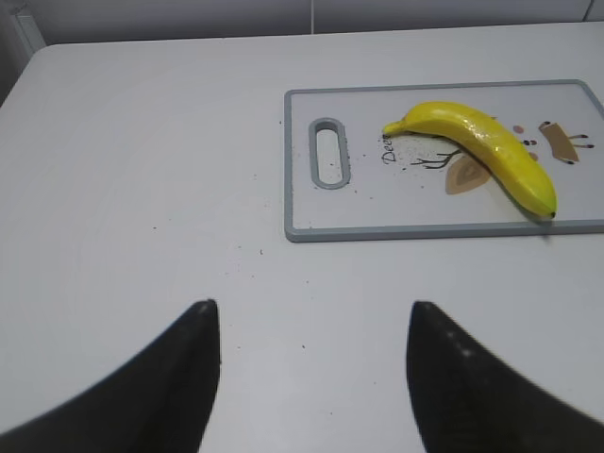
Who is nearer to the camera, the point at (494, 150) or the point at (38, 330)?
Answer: That's the point at (38, 330).
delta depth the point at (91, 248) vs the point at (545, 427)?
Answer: The gap is 13.8 inches.
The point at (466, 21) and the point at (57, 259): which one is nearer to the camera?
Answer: The point at (57, 259), by the look of it.
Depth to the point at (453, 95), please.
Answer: Depth: 21.7 inches.
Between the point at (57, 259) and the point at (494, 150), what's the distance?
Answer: It comes to 16.3 inches.
